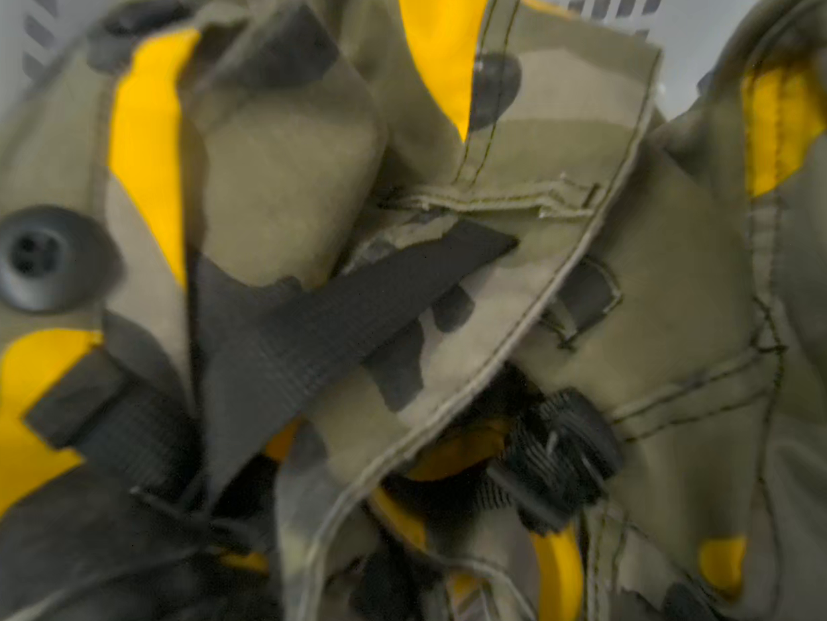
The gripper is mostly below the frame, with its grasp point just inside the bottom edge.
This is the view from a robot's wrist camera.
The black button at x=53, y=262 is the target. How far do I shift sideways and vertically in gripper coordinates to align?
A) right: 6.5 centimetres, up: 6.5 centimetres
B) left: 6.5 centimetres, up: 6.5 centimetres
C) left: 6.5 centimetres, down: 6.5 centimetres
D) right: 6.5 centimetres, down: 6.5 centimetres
B) left: 6.5 centimetres, up: 6.5 centimetres
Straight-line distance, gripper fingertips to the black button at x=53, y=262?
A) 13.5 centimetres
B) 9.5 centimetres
B) 9.5 centimetres
